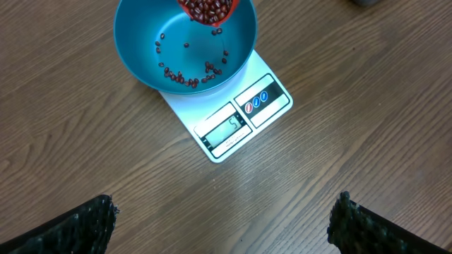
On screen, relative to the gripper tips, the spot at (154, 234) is lower.
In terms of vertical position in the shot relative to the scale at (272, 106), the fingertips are further down.
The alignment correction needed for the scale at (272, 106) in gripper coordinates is 7 cm right and 5 cm down.
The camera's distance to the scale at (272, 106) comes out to 34 cm.
